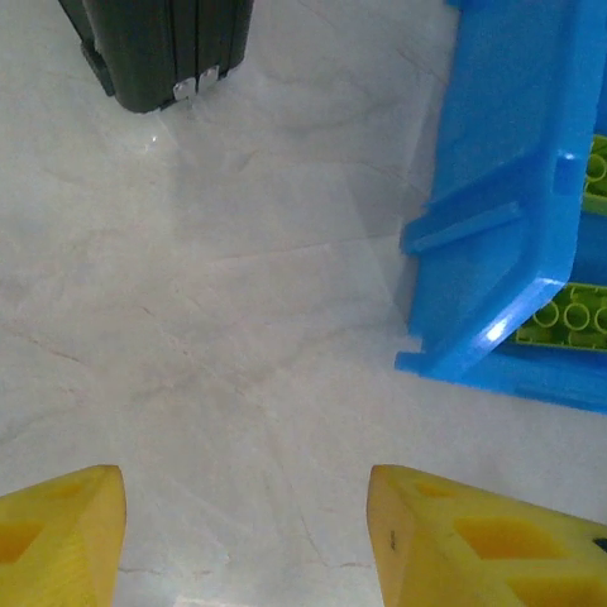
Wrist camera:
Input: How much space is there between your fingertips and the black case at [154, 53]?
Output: Roughly 6.3 inches
